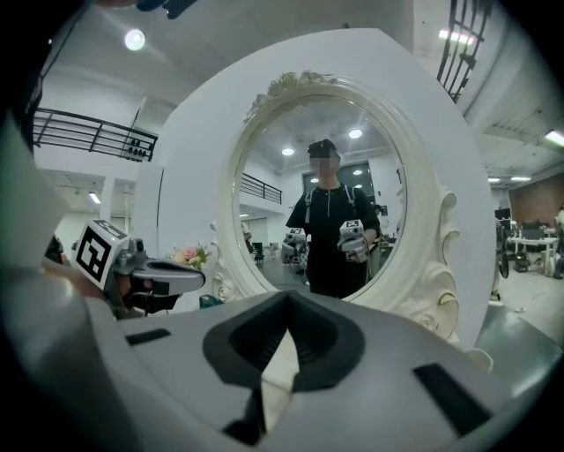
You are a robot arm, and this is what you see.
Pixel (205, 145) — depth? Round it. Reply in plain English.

Judging by eye, pixel (205, 145) is 18 inches from the camera.

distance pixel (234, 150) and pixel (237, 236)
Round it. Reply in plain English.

The straight-line distance between pixel (234, 150) and pixel (237, 236) is 11 inches.

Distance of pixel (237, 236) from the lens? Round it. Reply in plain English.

Along the camera's viewing axis, pixel (237, 236) is 16 inches out.

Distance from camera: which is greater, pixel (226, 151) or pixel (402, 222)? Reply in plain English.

Of pixel (226, 151) and pixel (402, 222), the more remote from the camera is pixel (226, 151).

